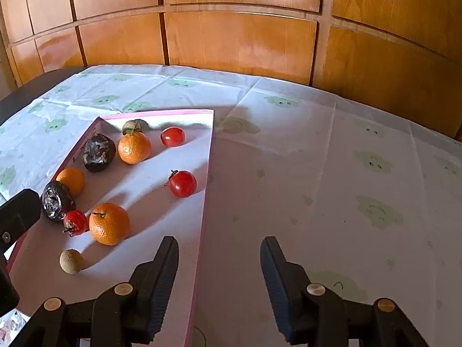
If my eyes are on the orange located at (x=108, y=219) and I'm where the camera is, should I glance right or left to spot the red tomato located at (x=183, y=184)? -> Right.
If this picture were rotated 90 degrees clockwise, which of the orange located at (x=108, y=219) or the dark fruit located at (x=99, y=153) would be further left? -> The orange.
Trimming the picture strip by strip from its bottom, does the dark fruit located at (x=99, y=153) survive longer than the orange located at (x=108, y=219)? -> Yes.
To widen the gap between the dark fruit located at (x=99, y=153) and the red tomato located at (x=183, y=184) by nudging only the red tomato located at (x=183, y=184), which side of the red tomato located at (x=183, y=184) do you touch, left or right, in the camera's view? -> Left.
